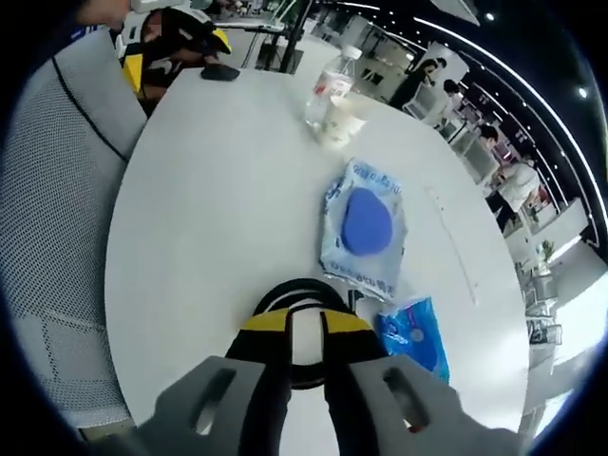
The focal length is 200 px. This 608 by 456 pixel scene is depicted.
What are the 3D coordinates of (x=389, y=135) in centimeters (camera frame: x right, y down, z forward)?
(22.8, -24.7, 48.7)

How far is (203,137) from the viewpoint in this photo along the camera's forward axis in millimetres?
257

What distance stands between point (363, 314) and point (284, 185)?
188 mm

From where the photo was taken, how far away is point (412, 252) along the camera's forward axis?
28.5 cm

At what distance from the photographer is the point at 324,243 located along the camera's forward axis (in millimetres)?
224

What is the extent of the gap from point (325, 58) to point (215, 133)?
1929mm

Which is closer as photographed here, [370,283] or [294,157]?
[370,283]

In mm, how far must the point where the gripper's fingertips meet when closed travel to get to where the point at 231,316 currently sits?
91

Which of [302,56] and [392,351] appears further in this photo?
[302,56]

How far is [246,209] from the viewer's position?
223 mm

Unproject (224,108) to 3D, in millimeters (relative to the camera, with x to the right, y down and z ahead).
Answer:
(-154, -216, 308)

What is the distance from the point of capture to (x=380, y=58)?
339.4 centimetres

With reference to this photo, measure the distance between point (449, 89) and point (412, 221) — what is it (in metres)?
2.83

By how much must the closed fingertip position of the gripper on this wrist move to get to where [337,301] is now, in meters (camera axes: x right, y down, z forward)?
(0.020, 0.024, 0.065)

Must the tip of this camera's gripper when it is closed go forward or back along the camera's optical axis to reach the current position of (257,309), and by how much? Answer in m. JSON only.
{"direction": "forward", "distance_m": 0.038}

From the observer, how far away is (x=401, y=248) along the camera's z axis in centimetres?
25.7

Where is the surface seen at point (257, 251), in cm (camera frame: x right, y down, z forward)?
(-5.1, 2.8, 20.2)

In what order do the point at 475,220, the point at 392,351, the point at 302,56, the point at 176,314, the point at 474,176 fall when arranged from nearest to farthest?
the point at 176,314
the point at 392,351
the point at 475,220
the point at 302,56
the point at 474,176

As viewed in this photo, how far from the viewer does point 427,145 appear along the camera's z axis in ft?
1.96

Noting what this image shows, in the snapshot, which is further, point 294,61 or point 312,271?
point 294,61

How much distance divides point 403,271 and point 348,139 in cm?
22.7

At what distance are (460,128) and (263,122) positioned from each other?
11.729ft

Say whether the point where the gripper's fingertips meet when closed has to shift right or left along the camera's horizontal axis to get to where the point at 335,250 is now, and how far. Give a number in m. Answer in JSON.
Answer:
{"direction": "right", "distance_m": 0.022}

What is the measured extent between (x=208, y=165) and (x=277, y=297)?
7.37 inches

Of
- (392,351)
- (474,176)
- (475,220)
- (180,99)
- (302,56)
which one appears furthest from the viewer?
(474,176)

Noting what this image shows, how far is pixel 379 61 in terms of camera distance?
11.266 ft

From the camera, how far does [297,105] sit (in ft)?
1.29
